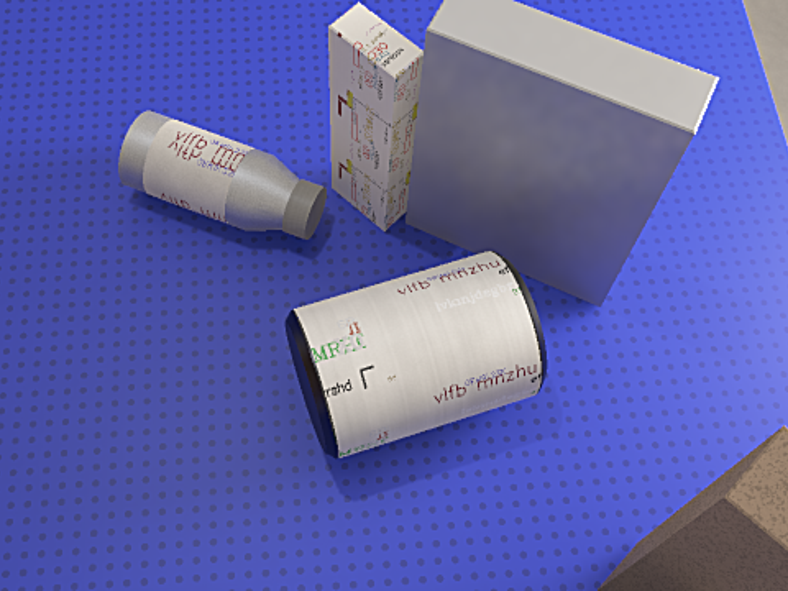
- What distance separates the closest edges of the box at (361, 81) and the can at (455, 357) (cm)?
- about 5.0cm
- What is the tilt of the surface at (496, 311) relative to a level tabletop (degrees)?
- about 9°
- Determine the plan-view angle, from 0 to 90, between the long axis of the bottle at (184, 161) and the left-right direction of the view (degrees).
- about 22°
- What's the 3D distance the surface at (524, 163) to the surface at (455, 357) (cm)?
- about 9.5cm
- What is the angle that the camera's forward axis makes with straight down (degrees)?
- about 26°
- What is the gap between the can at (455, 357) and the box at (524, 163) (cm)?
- about 2.1cm
